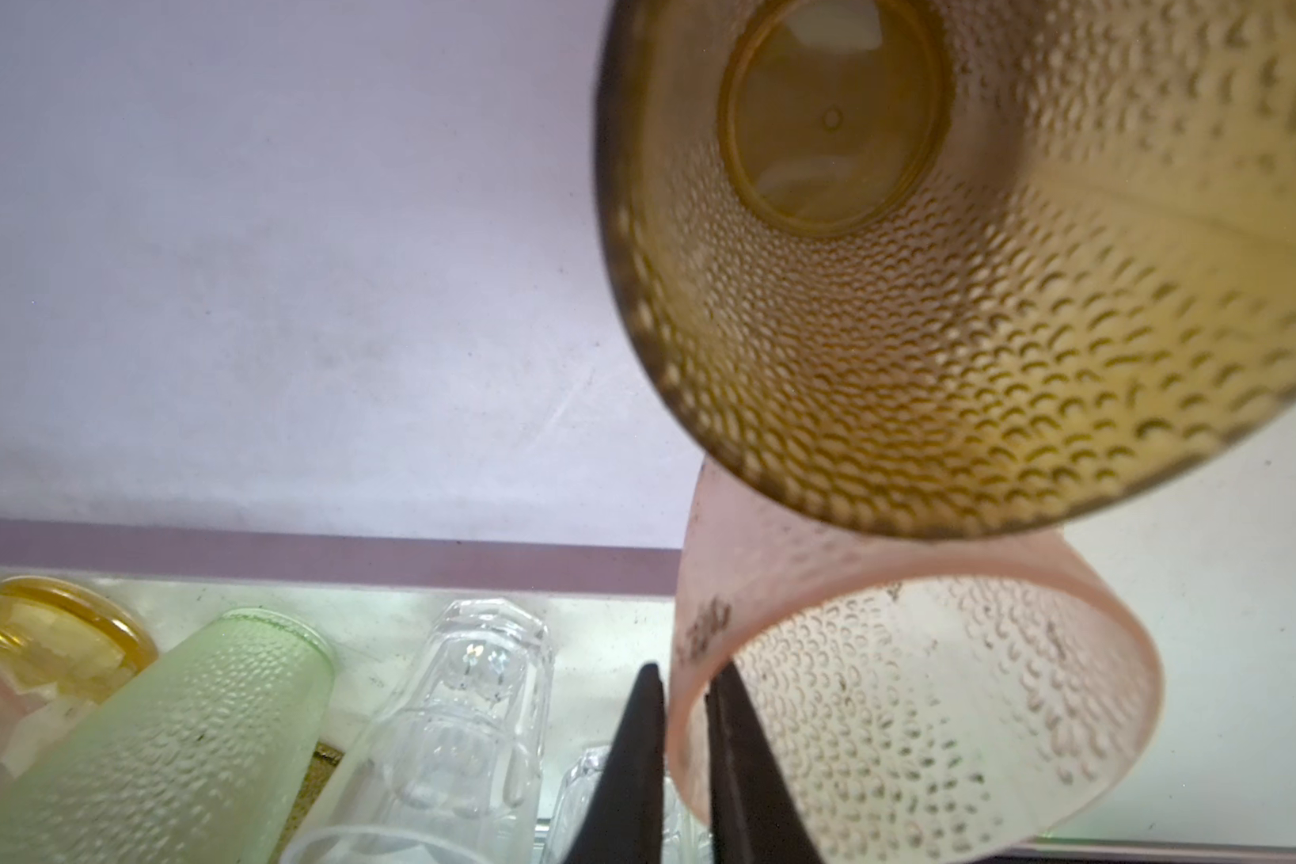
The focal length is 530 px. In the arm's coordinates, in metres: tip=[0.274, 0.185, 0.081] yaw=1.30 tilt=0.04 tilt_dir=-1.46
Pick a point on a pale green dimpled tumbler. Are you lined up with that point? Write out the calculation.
Pale green dimpled tumbler: at (168, 782)
Where the gripper would land: (689, 692)
Offset right in the image ≈ -0.145 m
Offset up in the image ≈ -0.071 m
Image right, in the arm's axes = (cos(yaw), sin(yaw)) = (cos(1.30), sin(1.30)) = (0.267, 0.964)
Image up, in the arm's axes = (-sin(yaw), cos(yaw)) = (-0.964, 0.267)
Move = offset right × image right + offset up × image up = -0.145 × (0.267, 0.964) + (-0.071) × (-0.964, 0.267) = (0.030, -0.159) m
Goal = tip + move = (0.274, 0.185) + (0.030, -0.159) = (0.304, 0.026) m
Length of the move = √(0.030² + (-0.159)²) = 0.162 m
Lined up (within 0.02 m)? 0.162 ≥ 0.02, so no
